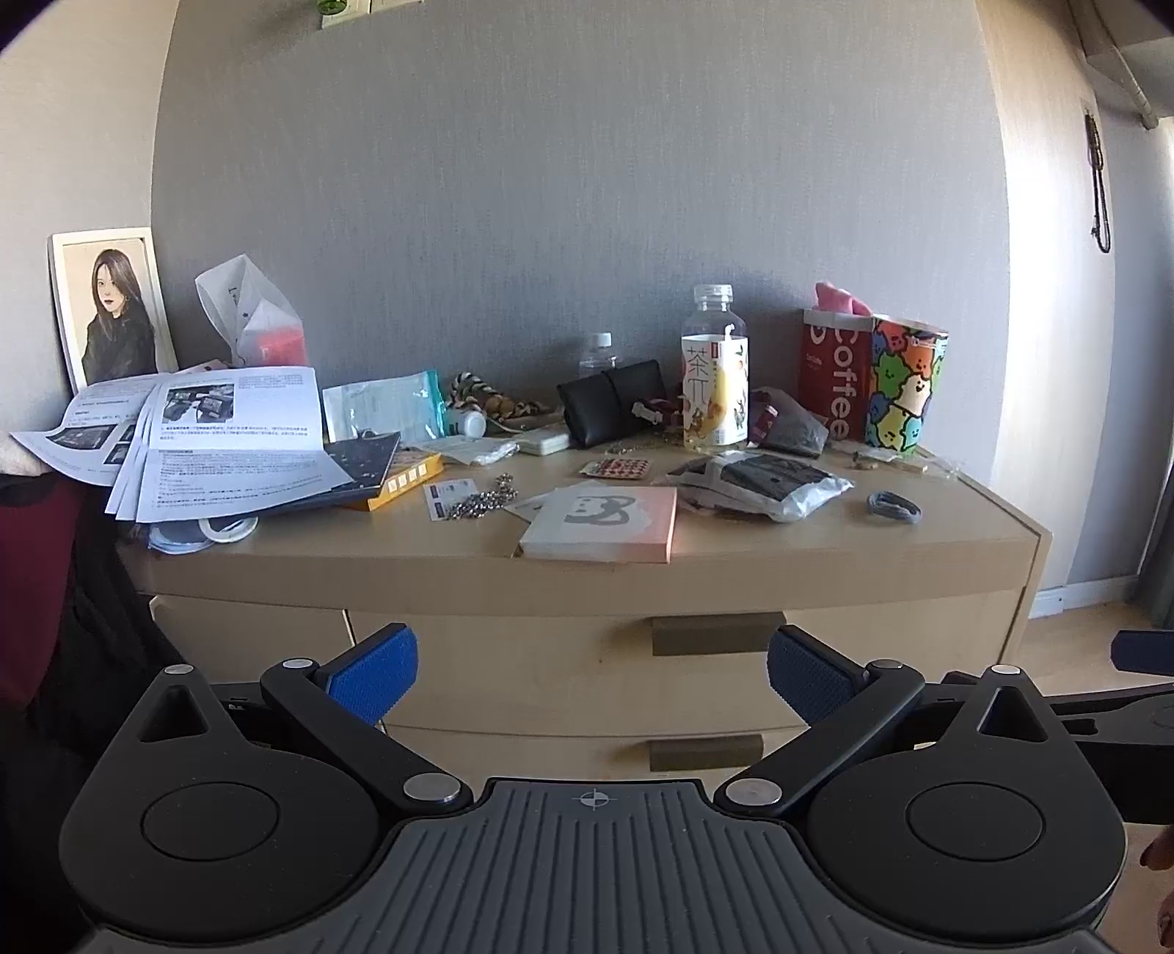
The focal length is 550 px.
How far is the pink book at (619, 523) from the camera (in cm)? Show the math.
Actual span: about 9.7 cm
Opposite edges: (534, 520), (674, 526)
Span in the image = sqrt((674 - 534)^2 + (526 - 520)^2) = 140 px
Depth = focal length * actual span / span in the image = 550 * 9.7 / 140 = 38.1 cm
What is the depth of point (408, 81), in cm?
55.3
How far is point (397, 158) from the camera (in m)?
0.600
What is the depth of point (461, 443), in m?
0.592
